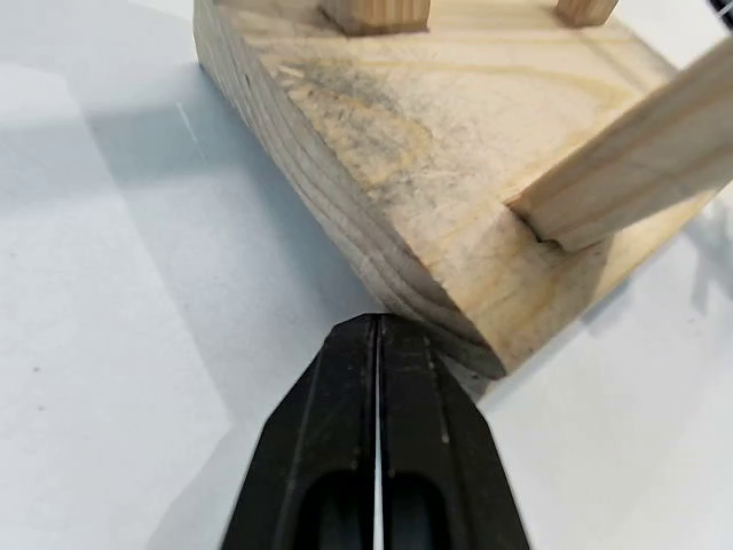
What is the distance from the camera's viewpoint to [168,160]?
0.118 meters

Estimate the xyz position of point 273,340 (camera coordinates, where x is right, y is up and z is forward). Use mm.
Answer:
(-31, -13, 106)

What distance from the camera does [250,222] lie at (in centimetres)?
11.9

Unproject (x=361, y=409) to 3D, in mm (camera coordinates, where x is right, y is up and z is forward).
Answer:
(-2, -19, 61)

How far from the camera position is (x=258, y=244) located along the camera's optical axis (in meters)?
0.116

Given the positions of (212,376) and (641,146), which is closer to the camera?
(641,146)

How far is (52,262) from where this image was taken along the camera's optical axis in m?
0.095

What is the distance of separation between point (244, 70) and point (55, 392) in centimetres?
9.9

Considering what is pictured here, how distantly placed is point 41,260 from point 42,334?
2.1 cm

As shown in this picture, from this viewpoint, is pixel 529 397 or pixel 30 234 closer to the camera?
pixel 30 234

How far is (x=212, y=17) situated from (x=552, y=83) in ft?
0.383

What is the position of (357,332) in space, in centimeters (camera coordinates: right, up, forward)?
(-0.4, -0.8, 8.0)

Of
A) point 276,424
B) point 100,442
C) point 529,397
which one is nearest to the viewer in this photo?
point 276,424

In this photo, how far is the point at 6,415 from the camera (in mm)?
79

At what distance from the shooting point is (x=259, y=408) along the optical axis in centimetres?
9.9

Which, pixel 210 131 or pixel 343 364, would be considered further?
pixel 210 131

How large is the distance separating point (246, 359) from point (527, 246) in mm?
84

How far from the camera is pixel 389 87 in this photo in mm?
99

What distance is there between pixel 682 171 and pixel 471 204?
4.2 cm

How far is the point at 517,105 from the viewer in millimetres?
115

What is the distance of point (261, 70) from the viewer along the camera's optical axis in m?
0.092

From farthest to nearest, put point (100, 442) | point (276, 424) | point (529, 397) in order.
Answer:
point (529, 397) → point (100, 442) → point (276, 424)

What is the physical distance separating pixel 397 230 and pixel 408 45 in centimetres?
7.4
